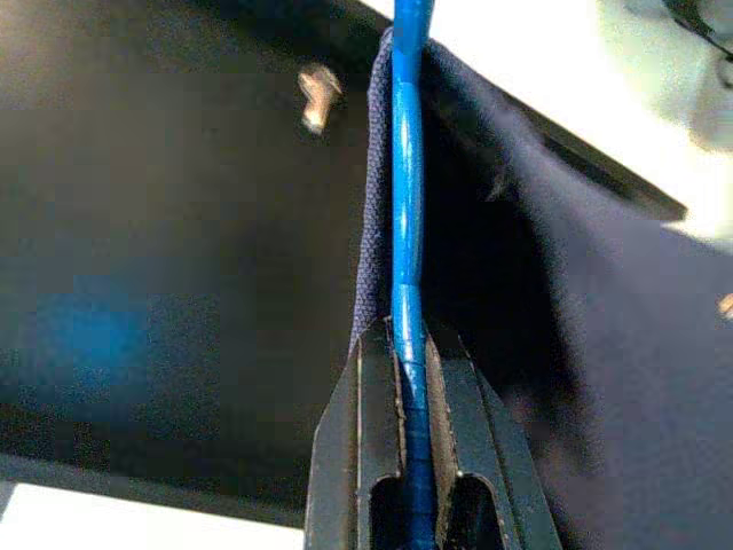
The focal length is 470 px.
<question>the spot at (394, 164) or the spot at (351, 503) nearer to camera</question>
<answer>spot at (351, 503)</answer>
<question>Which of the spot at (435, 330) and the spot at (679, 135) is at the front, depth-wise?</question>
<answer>spot at (435, 330)</answer>
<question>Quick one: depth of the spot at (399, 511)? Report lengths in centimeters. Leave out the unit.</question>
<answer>6.6</answer>
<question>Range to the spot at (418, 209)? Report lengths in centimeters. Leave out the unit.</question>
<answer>10.1</answer>
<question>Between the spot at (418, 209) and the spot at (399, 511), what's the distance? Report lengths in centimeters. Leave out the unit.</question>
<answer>6.0</answer>
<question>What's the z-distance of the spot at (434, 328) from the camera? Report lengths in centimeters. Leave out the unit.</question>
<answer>9.2</answer>
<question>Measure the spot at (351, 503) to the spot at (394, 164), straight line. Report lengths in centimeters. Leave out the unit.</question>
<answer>7.2</answer>
